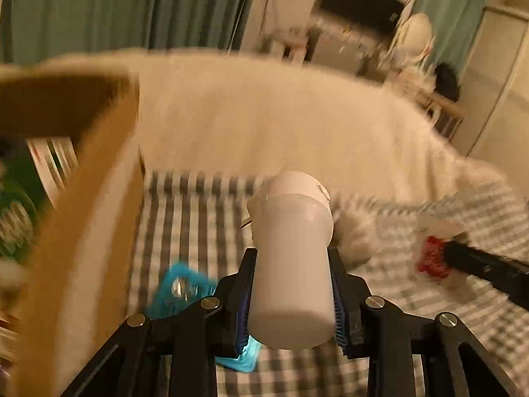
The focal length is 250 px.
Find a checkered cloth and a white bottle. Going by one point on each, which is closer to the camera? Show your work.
Checkered cloth: pixel (299, 395), depth ~ 14.9 cm
White bottle: pixel (292, 298), depth ~ 7.7 cm
Compare the depths: 7.7 < 14.9
Closer: white bottle
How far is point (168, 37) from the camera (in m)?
1.652
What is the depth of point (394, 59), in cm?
187.2
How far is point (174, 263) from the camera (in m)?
0.192
